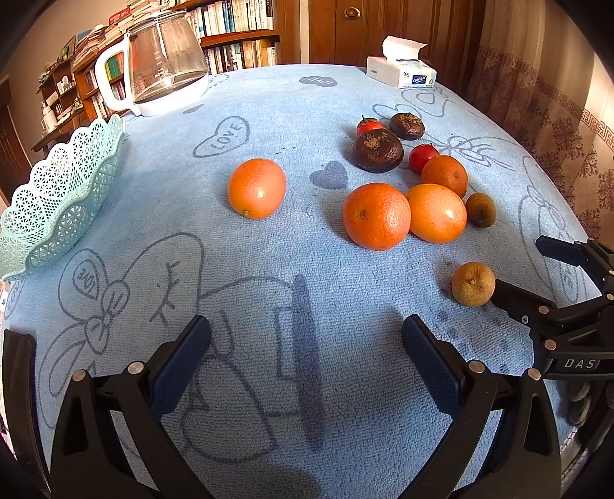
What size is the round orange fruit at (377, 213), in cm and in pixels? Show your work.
True span ≈ 3.7 cm
Endpoints: (377, 182), (377, 250)
Apparent span = 250 - 182 = 68 px
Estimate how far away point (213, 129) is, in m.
0.228
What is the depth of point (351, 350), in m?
0.103
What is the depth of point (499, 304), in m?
0.108
